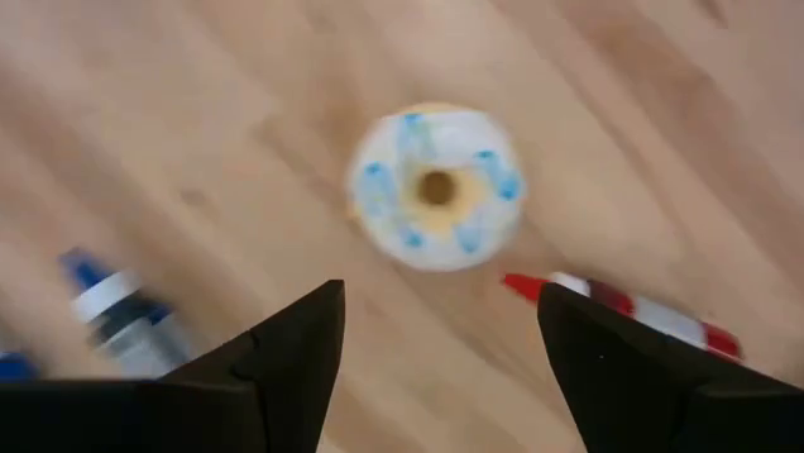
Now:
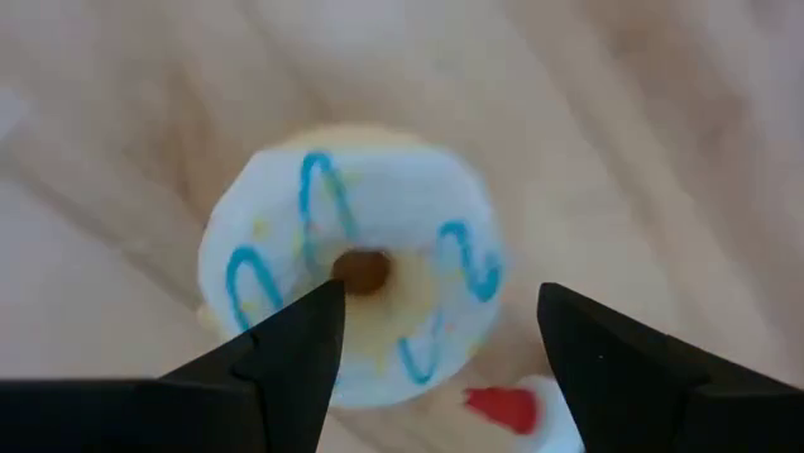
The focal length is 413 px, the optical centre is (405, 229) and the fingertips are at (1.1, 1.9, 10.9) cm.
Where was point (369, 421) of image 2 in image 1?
[437, 291]
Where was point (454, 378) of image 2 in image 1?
[494, 260]
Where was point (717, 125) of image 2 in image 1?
[685, 92]
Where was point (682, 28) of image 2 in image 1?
[648, 29]
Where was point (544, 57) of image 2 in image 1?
[552, 57]
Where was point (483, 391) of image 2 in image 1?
[515, 274]
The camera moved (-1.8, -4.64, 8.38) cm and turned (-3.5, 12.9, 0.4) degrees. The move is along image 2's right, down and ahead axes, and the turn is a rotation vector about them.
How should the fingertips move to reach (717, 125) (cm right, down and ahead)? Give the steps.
In image 1: (685, 92)
Lens distortion: small
Corrected for the turn = (685, 92) rotated by (3.5, -12.9, -0.4) degrees = (569, 79)
Parallax in x = 569 − 717 = -148 px
Pixels from centre = 569 − 405 = 164 px
Depth = (focal length × move right − pixels from centre × move ahead) ÷ parallax = (413 × (-1.8) − 164 × 8.38) ÷ (-148) = (-743.4 − 1374.32) ÷ (-148) = -2117.72 ÷ (-148) = 14.3 cm
Right of the camera = (x − centre x) × depth ÷ focal length = (717 − 405) × 14.3 ÷ 413 = 10.8 cm
Down from the camera = (y − centre y) × depth ÷ focal length = (125 − 229) × 14.3 ÷ 413 = -3.6 cm
From the fingertips = (right, down, depth) − fingertips = (10.8, -3.6, 14.3) − (1.1, 1.9, 10.9) = (9.7, -5.5, 3.4) cm
If I closed now, would that point be between the fingertips? no
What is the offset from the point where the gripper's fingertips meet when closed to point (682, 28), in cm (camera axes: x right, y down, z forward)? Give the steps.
In image 1: (648, 29)
Lens distortion: small
Corrected for the turn = (648, 29) rotated by (3.5, -12.9, -0.4) degrees = (540, 17)
Parallax in x = 540 − 682 = -142 px
Pixels from centre = 540 − 405 = 135 px
Depth = (focal length × move right − pixels from centre × move ahead) ÷ parallax = (413 × (-1.8) − 135 × 8.38) ÷ (-142) = (-743.4 − 1131.3) ÷ (-142) = -1874.7 ÷ (-142) = 13.2 cm
Right of the camera = (x − centre x) × depth ÷ focal length = (682 − 405) × 13.2 ÷ 413 = 8.9 cm
Down from the camera = (y − centre y) × depth ÷ focal length = (28 − 229) × 13.2 ÷ 413 = -6.4 cm
From the fingertips = (right, down, depth) − fingertips = (8.9, -6.4, 13.2) − (1.1, 1.9, 10.9) = (7.8, -8.3, 2.3) cm
If I closed now, would that point be between the fingertips? no
